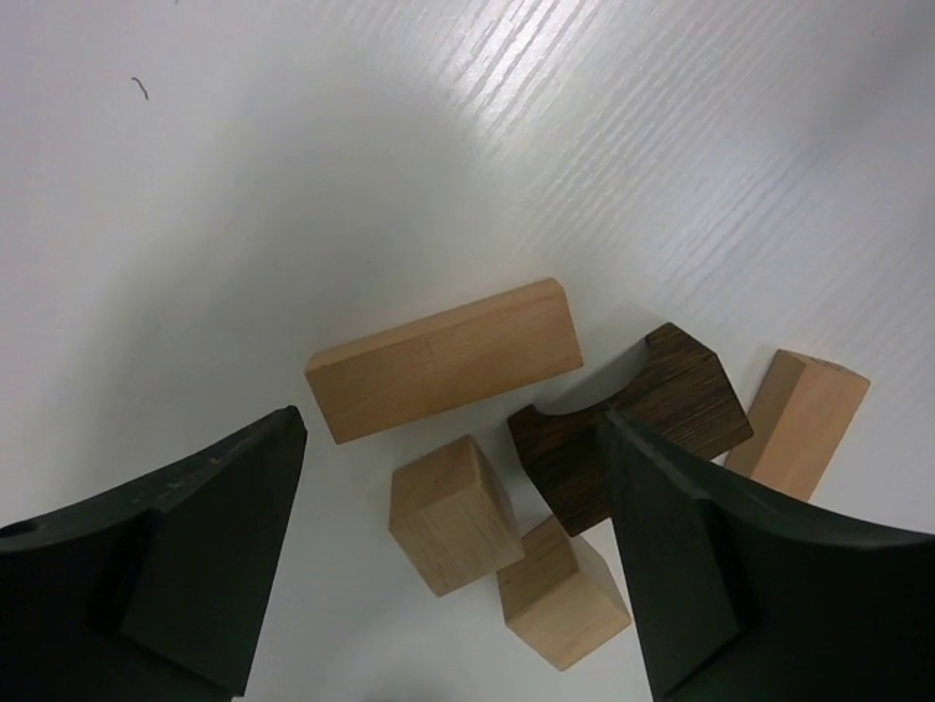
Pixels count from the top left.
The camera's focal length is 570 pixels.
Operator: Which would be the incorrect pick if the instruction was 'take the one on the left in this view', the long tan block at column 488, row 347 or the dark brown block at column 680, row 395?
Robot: The dark brown block
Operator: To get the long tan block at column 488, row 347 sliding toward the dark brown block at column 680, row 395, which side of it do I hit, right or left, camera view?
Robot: Left
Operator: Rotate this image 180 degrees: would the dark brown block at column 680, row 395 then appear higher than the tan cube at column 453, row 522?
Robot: No
